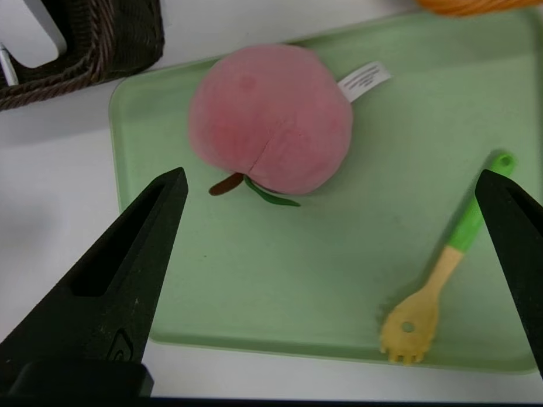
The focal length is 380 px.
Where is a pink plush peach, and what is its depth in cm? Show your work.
Location: (270, 118)
Edges: (201, 81), (348, 146)
Size in the image = sqrt((348 - 201)^2 + (146 - 81)^2) = 161 px
Physical size: about 11.3 cm
Depth = focal length * physical size / size in the image = 380 * 11.3 / 161 = 26.7 cm
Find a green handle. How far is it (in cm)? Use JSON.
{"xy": [468, 226], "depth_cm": 27.3}
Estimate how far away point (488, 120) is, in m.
0.275
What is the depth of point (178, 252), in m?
0.379
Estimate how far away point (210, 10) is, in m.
0.348
